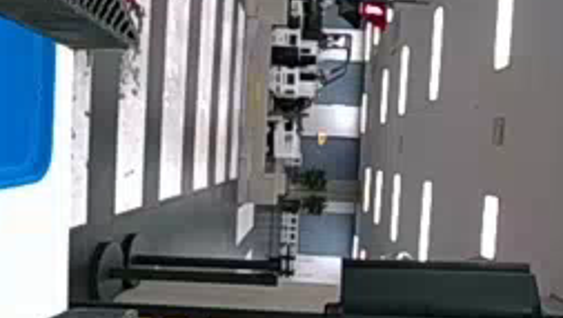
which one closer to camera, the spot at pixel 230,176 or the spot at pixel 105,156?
the spot at pixel 105,156
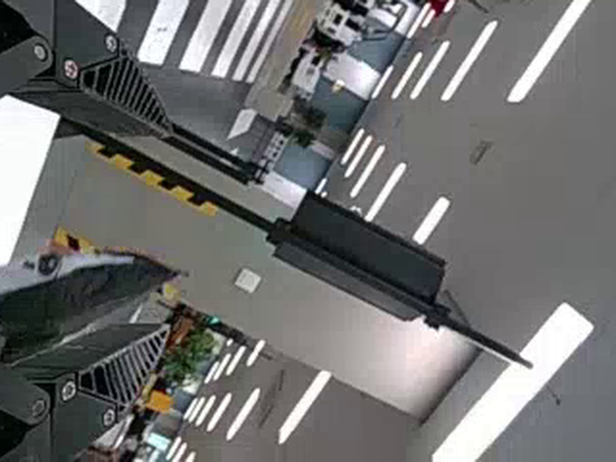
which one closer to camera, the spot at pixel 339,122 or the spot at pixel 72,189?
the spot at pixel 72,189
